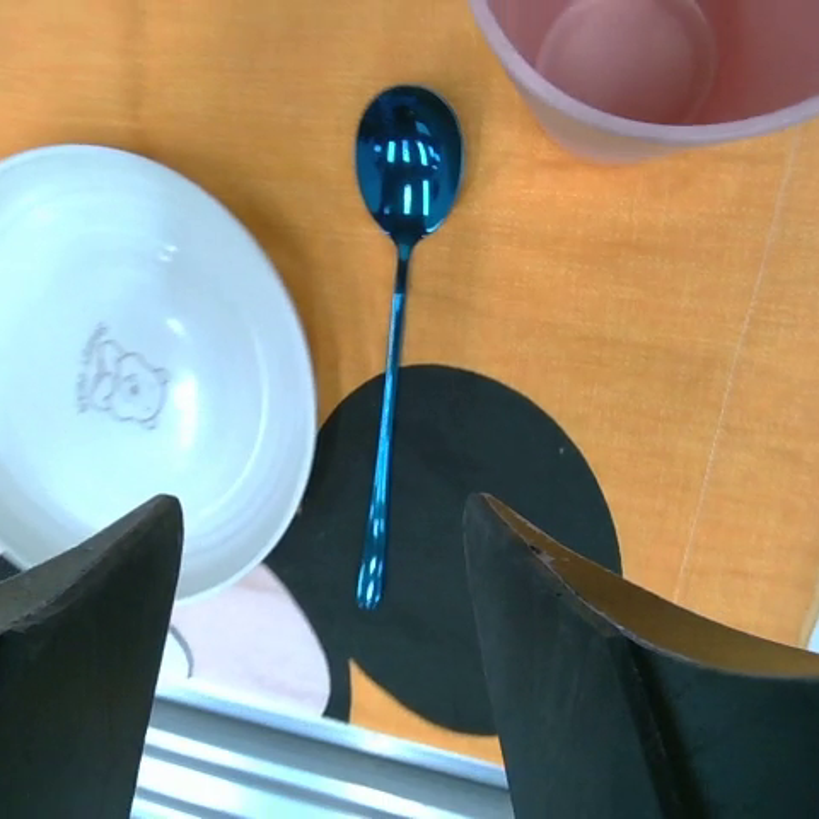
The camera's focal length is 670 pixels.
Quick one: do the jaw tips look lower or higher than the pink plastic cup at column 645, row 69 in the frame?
lower

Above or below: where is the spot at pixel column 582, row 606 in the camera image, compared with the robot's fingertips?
below

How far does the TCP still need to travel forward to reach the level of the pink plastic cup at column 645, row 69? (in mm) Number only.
148

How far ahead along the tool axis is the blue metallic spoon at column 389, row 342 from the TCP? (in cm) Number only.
11.1

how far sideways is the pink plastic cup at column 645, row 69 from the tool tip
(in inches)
4.2 right

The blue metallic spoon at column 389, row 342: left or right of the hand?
right

